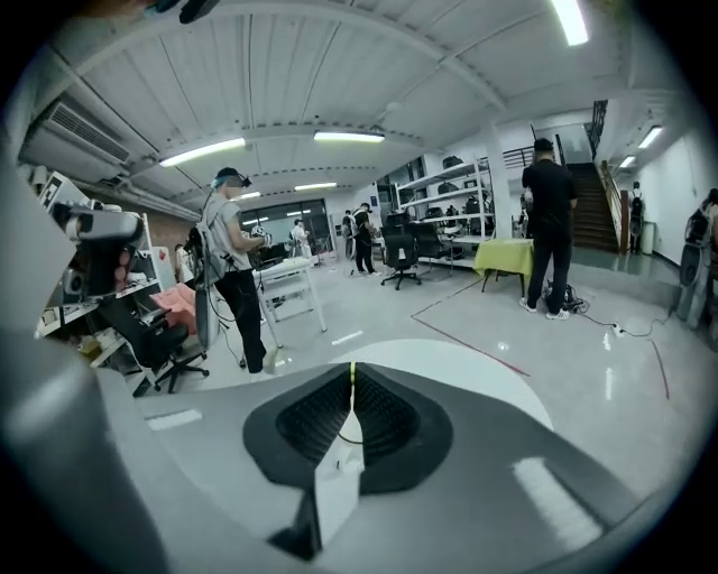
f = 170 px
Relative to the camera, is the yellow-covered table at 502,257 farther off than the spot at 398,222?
No

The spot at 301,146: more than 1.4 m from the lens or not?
Yes

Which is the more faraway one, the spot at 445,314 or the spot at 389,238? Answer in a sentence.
The spot at 389,238 sits farther back.

